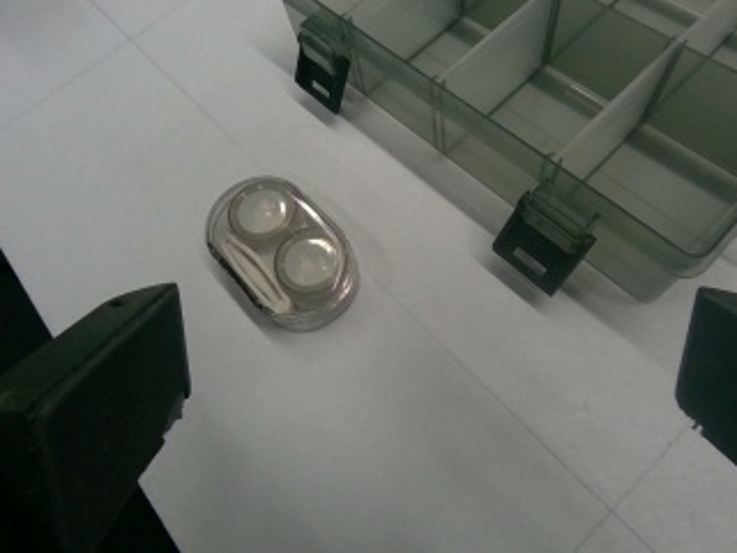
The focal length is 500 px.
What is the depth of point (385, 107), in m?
0.212
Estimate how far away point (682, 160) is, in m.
0.188
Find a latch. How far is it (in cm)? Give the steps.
Location: (544, 240)
Opposite edges: (514, 211), (580, 262)
Apparent size = √((580 − 514)² + (262 − 211)²) = 83 px
Physical size ≈ 2.6 cm
Depth = focal length × physical size ÷ apparent size = 500 × 2.6 ÷ 83 = 15.7 cm
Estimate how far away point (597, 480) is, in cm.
15.2
